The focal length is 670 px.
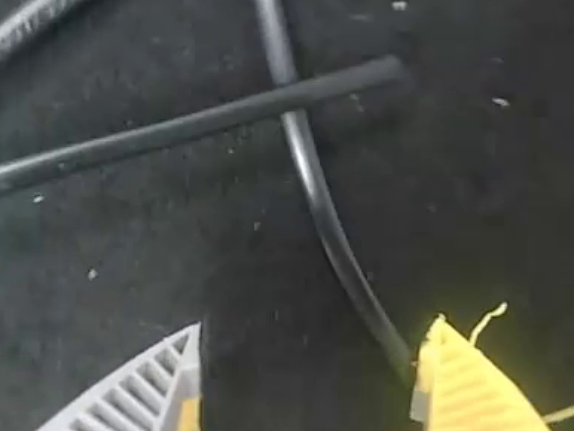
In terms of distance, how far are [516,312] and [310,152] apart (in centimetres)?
6.0

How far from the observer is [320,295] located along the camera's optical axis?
5.66 inches

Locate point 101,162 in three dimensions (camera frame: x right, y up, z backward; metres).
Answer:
(-0.033, 0.009, -0.122)

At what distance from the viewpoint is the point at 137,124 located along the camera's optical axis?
13.3cm

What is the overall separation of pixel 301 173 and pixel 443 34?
4.0 centimetres

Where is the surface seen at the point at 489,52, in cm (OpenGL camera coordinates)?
(4.2, 3.4, -14.3)

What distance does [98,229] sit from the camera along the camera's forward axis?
134mm

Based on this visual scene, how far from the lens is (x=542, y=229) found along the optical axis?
0.15 m

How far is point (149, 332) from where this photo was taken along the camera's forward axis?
0.454 feet

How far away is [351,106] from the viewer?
14.0 centimetres

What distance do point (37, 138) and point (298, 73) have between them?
5.2 centimetres

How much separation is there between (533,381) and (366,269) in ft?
0.16

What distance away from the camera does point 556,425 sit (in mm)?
157

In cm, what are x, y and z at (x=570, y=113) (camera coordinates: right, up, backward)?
(6.1, 2.2, -14.8)

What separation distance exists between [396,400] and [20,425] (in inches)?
3.16

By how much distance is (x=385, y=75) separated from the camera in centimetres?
13.9

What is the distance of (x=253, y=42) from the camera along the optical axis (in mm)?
135

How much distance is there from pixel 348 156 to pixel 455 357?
4.8 centimetres
